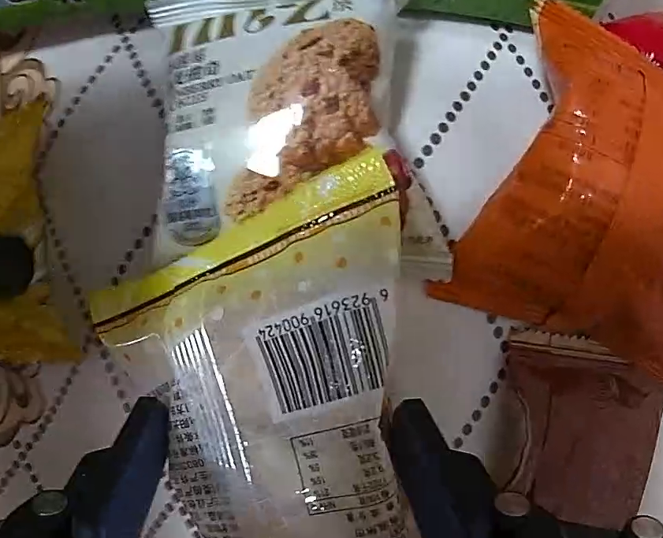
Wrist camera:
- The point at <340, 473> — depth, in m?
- 0.101 meters
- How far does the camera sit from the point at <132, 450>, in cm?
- 8.9 centimeters
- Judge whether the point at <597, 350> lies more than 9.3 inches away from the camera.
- No
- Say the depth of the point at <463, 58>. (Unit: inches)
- 5.6 inches
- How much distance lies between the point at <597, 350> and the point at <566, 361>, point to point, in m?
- 0.011 meters
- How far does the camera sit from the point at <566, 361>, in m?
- 0.125 meters
